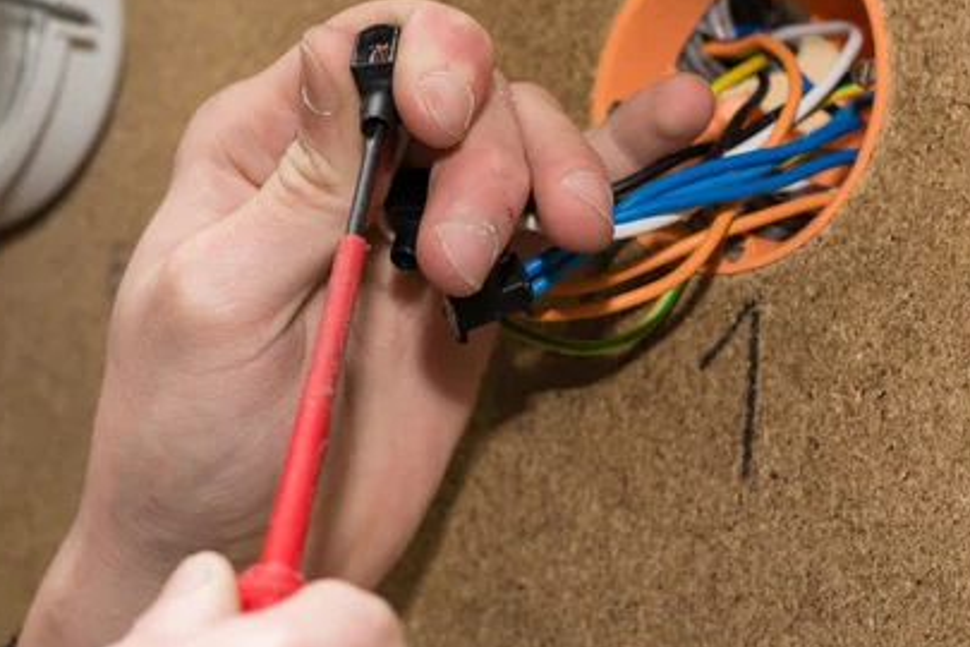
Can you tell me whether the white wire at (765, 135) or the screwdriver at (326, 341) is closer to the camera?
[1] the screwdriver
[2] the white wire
[1]
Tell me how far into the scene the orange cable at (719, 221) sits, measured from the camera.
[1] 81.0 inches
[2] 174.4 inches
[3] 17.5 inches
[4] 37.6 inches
[3]
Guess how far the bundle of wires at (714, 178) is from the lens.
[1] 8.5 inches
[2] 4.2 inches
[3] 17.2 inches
[3]
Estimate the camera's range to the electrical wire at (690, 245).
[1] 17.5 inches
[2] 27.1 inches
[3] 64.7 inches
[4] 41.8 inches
[1]
